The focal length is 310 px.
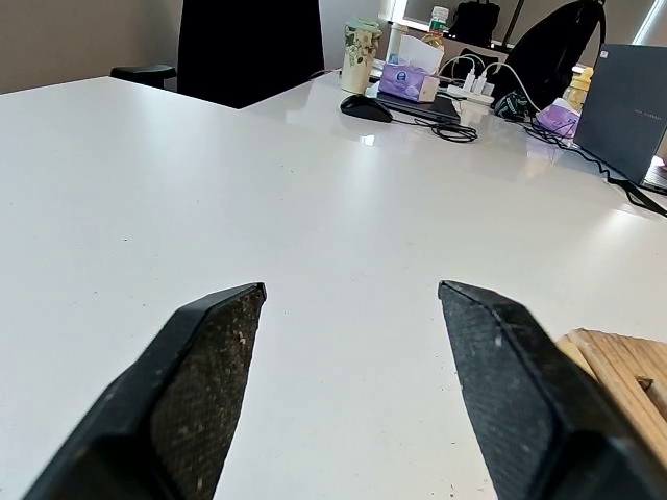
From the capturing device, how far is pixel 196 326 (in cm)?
6.5

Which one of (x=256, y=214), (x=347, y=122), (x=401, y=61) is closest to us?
(x=256, y=214)

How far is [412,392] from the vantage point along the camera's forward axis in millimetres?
159

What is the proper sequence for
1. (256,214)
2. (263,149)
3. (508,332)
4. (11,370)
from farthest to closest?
(263,149) > (256,214) > (11,370) > (508,332)

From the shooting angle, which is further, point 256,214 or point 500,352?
point 256,214

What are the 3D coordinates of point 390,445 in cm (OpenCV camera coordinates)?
(1.9, 7.5, 13.6)

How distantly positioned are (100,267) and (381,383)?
0.172 m

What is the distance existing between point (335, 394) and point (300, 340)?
3.5cm

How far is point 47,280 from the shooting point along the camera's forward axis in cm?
16.8

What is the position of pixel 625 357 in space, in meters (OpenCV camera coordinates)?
(0.162, 0.050, 0.182)

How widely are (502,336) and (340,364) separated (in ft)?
0.362

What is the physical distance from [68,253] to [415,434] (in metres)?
0.216

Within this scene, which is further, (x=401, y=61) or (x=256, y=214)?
(x=401, y=61)

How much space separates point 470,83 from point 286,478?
4.430ft

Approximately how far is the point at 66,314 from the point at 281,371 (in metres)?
0.110

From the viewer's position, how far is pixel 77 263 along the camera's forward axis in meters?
0.182

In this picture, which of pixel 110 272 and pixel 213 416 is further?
pixel 110 272

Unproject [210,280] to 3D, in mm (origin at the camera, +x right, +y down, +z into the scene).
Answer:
(-82, 6, 192)

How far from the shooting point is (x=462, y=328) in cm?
8.4

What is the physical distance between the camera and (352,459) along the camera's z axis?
12.8 cm

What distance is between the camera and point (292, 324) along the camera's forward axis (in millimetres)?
177

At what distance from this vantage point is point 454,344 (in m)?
0.090

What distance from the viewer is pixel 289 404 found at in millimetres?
140
